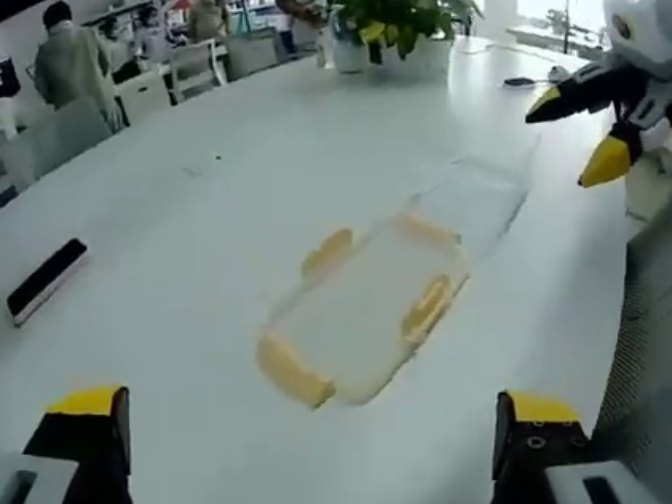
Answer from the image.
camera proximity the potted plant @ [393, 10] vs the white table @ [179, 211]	white table
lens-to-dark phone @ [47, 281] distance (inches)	12.9
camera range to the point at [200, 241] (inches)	14.2
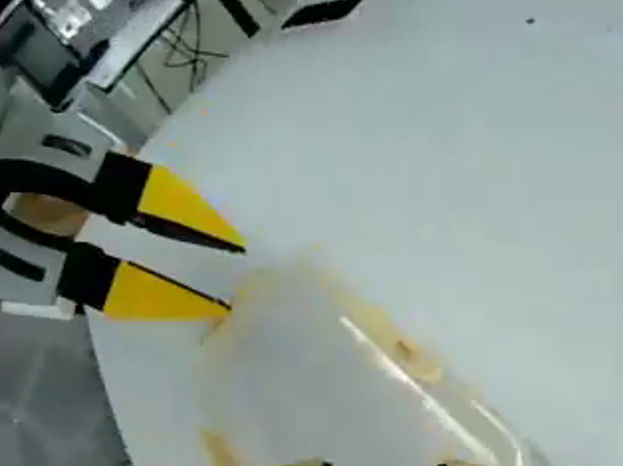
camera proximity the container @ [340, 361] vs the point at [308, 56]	container @ [340, 361]
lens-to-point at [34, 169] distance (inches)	5.7
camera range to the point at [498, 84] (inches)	13.0
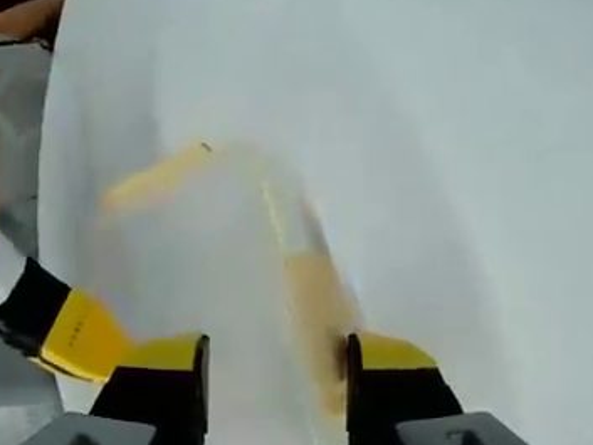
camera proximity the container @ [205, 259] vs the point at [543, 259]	point at [543, 259]
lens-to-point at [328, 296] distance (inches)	7.6
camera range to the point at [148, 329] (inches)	8.7
